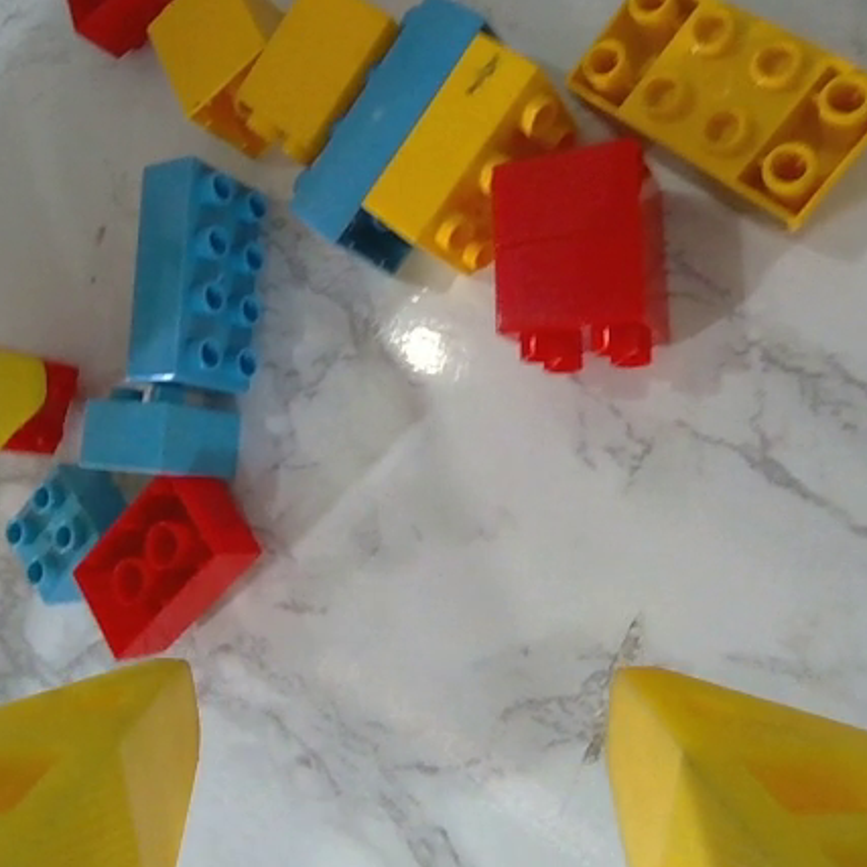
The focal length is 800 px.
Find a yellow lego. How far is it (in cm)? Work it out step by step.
Pixel: (770, 114)
Endpoints: (690, 163), (775, 27)
Size in pixels = sqrt((775 - 690)^2 + (163 - 27)^2) = 160 px
Physical size ≈ 3.2 cm
Distance from the camera = focal length * physical size / size in pixels = 800 * 3.2 / 160 = 16.0 cm
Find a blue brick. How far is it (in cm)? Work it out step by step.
Pixel: (197, 307)
Endpoints: (190, 383), (208, 167)
Size in pixels = sqrt((208 - 190)^2 + (383 - 167)^2) = 217 px
Physical size ≈ 6.1 cm
Distance from the camera = focal length * physical size / size in pixels = 800 * 6.1 / 217 = 22.5 cm
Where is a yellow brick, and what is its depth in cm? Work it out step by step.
Pixel: (494, 114)
Endpoints: (417, 244), (537, 66)
Size in pixels = sqrt((537 - 417)^2 + (244 - 66)^2) = 215 px
Physical size ≈ 4.7 cm
Distance from the camera = focal length * physical size / size in pixels = 800 * 4.7 / 215 = 17.5 cm
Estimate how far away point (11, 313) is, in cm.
30.1
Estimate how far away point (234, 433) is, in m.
0.239
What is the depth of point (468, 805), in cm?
19.4
